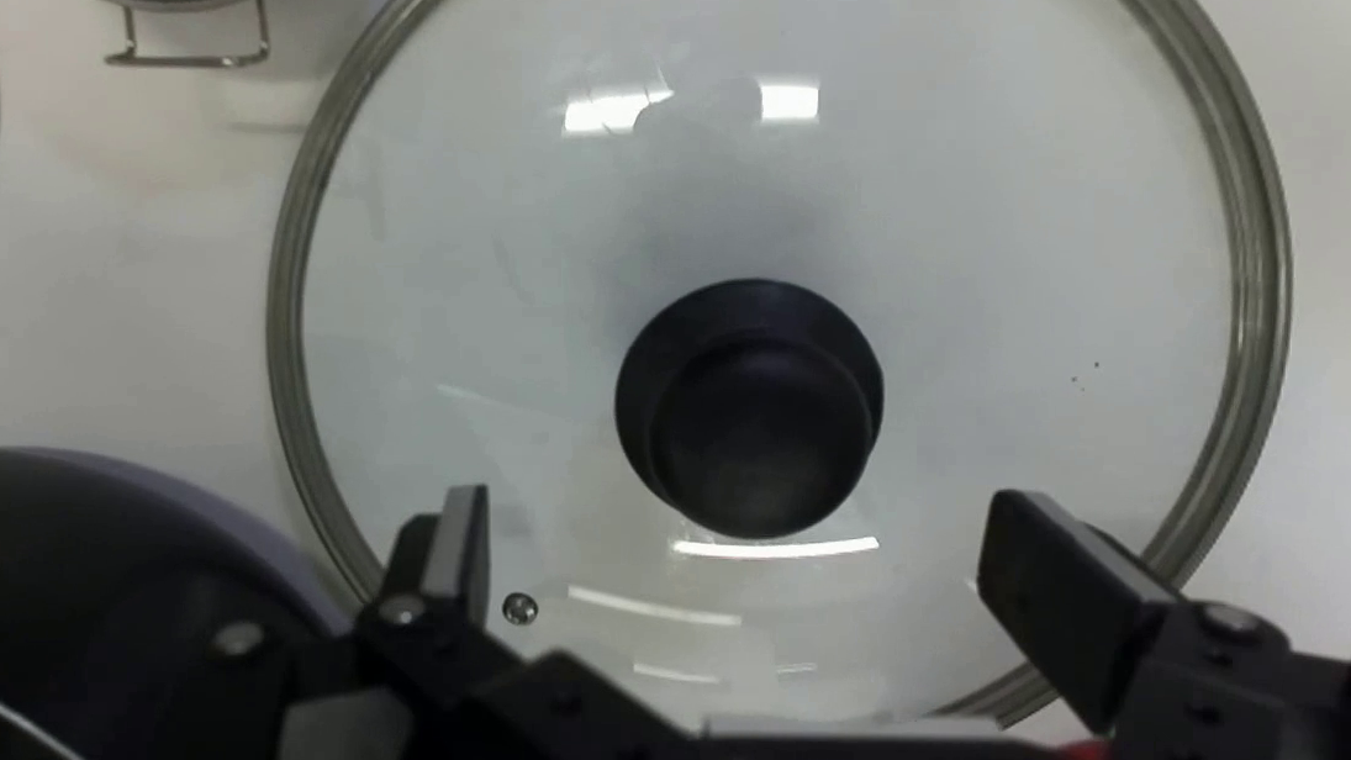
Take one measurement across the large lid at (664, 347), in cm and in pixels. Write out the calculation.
Physical size: about 26.8 cm
Endpoints: (272, 347), (1283, 347)
Apparent size = 1283 - 272 = 1011 px
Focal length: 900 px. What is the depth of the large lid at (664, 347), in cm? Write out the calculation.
Depth = focal length * physical size / apparent size = 900 * 26.8 / 1011 = 23.9 cm
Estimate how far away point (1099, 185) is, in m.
0.225
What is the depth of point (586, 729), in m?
0.088
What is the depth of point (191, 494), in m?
0.283
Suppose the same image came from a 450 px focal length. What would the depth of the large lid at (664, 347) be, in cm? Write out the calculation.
Depth = focal length * physical size / apparent size = 450 * 26.8 / 1011 = 11.9 cm
